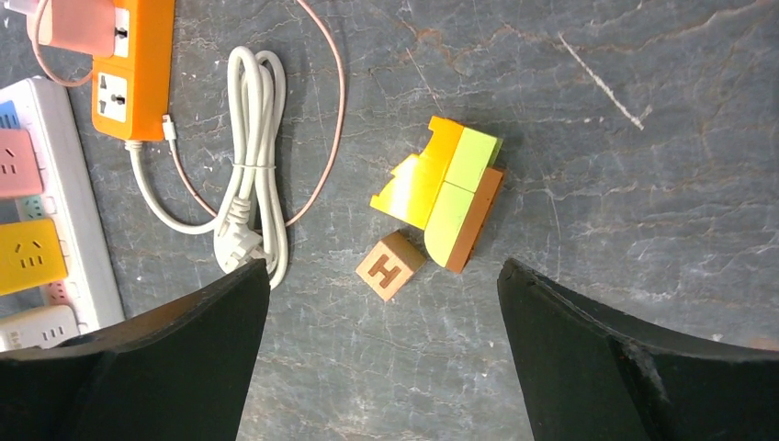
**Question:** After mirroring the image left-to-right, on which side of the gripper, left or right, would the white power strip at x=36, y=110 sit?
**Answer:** Right.

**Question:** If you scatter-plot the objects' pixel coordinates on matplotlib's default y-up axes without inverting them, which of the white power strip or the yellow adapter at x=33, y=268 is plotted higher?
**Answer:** The yellow adapter.

